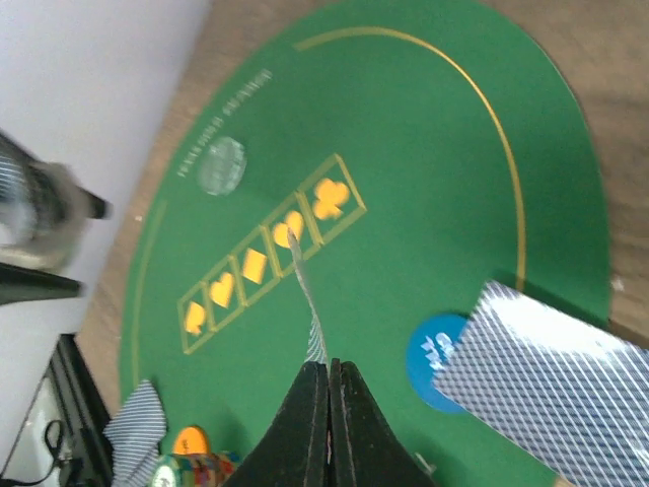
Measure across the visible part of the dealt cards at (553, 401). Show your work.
Actual size ≈ 6.1 cm
Endpoints: (530, 453), (589, 323)
Size in pixels = √((589 − 530)² + (453 − 323)²) = 143 px
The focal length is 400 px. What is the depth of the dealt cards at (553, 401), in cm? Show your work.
Distance = focal length × actual size / size in pixels = 400 × 6.1 / 143 = 17.1 cm
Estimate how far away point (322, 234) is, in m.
0.291
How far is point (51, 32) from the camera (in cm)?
50.1
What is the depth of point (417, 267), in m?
0.233
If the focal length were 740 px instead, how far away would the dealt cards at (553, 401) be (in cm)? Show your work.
Distance = focal length × actual size / size in pixels = 740 × 6.1 / 143 = 31.6 cm
